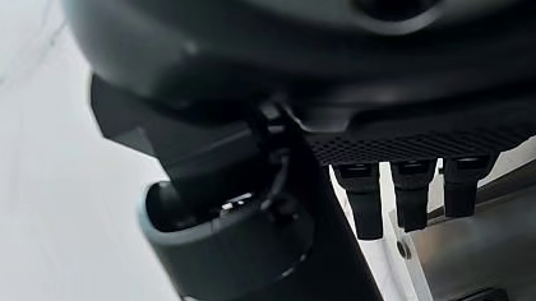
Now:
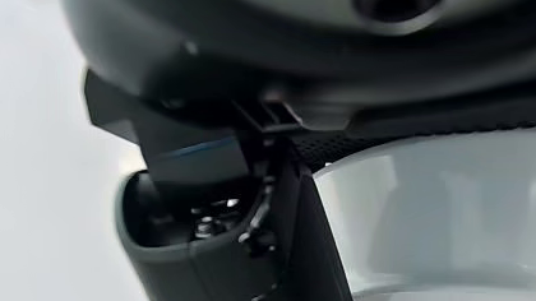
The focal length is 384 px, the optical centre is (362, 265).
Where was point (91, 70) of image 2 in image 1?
on the gripper
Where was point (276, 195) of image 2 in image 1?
on the gripper
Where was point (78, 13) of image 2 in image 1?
on the gripper
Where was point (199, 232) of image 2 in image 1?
on the gripper
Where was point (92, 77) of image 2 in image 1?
on the gripper
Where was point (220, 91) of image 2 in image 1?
on the gripper
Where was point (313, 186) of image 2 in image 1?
on the gripper
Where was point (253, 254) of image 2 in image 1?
on the gripper
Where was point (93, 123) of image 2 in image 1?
on the gripper
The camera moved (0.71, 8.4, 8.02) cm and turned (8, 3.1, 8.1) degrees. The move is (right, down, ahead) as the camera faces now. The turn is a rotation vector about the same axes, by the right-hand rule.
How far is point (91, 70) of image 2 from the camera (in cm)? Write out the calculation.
Match in image 1: it moves with the camera, so can't triangulate
Estimated depth: about 5.2 cm
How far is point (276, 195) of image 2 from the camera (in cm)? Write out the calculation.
Match in image 1: it moves with the camera, so can't triangulate
Estimated depth: about 5.4 cm
